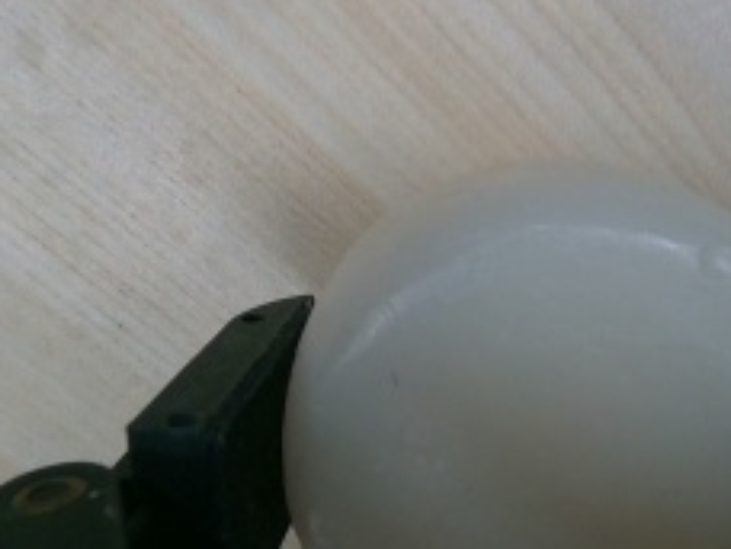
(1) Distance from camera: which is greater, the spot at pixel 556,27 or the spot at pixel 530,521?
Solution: The spot at pixel 556,27.
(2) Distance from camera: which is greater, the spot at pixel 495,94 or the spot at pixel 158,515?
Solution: The spot at pixel 495,94.
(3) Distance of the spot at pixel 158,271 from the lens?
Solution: About 5.0 inches.
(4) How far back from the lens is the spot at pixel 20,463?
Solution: About 5.5 inches.
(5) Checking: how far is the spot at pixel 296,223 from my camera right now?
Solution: About 4.8 inches.
